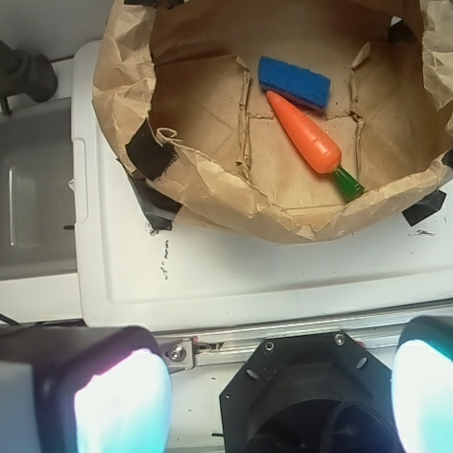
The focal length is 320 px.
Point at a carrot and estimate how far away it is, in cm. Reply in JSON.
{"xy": [305, 135], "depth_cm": 27.7}
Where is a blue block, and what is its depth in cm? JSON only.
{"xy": [294, 82], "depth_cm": 28.0}
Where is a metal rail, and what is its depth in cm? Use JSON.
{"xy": [361, 326], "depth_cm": 27.5}
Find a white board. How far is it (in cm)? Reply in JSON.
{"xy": [294, 270], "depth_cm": 28.5}
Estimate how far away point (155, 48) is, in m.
0.275
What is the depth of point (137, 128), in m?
0.177
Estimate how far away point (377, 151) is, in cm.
28.5
